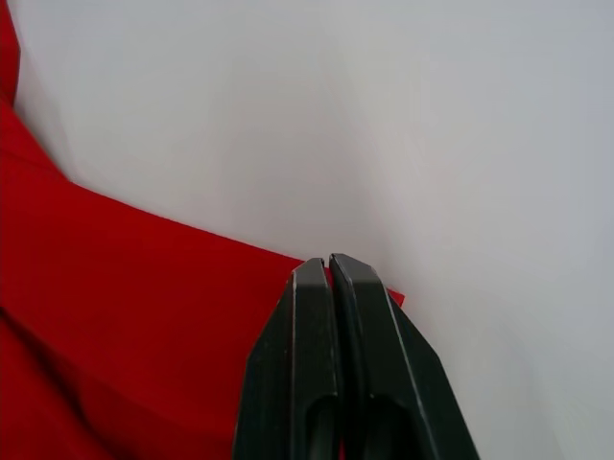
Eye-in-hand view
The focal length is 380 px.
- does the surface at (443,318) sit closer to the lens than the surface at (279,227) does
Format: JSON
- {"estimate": true}
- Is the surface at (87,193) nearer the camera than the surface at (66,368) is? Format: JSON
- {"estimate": false}
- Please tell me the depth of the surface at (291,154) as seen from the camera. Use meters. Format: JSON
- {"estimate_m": 0.140}
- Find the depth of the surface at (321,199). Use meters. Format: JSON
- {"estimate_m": 0.131}
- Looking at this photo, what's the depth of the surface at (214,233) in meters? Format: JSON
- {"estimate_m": 0.139}
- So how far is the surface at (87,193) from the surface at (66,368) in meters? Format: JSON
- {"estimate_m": 0.067}
